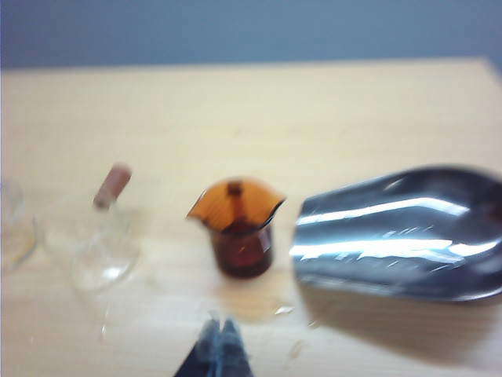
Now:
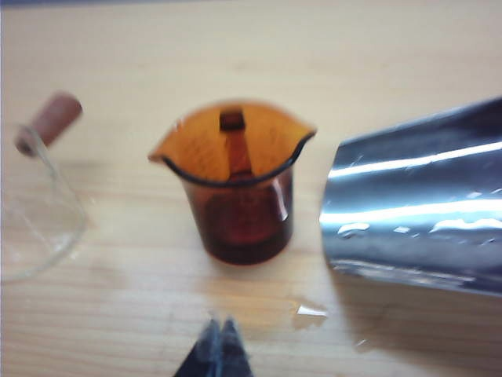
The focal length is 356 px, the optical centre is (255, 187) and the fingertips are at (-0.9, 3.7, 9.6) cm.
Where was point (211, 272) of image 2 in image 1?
[223, 283]
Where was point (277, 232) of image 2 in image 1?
[263, 259]
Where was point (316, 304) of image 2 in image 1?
[287, 301]
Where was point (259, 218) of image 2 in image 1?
[251, 251]
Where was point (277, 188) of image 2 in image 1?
[262, 233]
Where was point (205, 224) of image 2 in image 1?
[219, 254]
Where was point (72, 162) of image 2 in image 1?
[125, 209]
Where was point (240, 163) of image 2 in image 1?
[239, 217]
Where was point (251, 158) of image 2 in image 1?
[246, 212]
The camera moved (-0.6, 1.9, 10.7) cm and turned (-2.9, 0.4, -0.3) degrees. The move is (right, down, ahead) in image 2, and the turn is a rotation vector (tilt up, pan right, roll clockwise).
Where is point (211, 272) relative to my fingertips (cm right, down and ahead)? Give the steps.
Match in image 1: (223, 283)
Lens distortion: small
Corrected for the turn = (223, 283) rotated by (2.9, -0.4, 0.3) degrees = (220, 264)
Disparity in x = 220 − 211 = 9 px, too small to triangulate
Depth by eye ≈ 17.4 cm
Right of the camera = (x − centre x) × depth / focal length = (211 − 255) × 17.4 / 356 = -2.2 cm
Down from the camera = (y − centre y) × depth / focal length = (272 − 187) × 17.4 / 356 = 4.2 cm
From the fingertips = (right, down, depth) − fingertips = (-2.2, 4.2, 17.4) − (-0.9, 3.7, 9.6) = (-1.3, 0.5, 7.8) cm
Between the fingers? no
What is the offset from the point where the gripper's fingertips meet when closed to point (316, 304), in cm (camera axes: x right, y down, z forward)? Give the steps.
Match in image 1: (287, 301)
Lens distortion: small
Corrected for the turn = (287, 301) rotated by (2.9, -0.4, 0.3) degrees = (284, 282)
Disparity in x = 284 − 316 = -32 px
Pixels from centre = 284 − 255 = 29 px
Depth = (focal length × move right − pixels from centre × move ahead) / disparity = (356 × (-0.6) − 29 × 10.7) / (-32) = (-213.6 − 310.3) / (-32) = -523.9 / (-32) = 16.4 cm
Right of the camera = (x − centre x) × depth / focal length = (316 − 255) × 16.4 / 356 = 2.8 cm
Down from the camera = (y − centre y) × depth / focal length = (304 − 187) × 16.4 / 356 = 5.4 cm
From the fingertips = (right, down, depth) − fingertips = (2.8, 5.4, 16.4) − (-0.9, 3.7, 9.6) = (3.7, 1.7, 6.8) cm
Between the fingers? no
